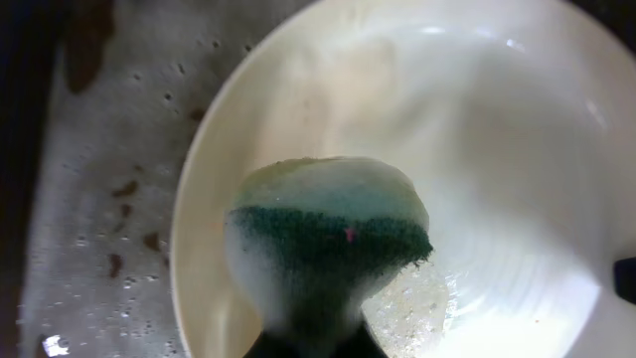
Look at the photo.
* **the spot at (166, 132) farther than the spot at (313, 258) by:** 6 centimetres
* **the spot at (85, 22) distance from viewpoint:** 13 centimetres
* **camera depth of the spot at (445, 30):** 14 centimetres
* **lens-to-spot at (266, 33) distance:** 13 centimetres
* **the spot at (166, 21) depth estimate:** 13 centimetres
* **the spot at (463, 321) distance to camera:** 13 centimetres
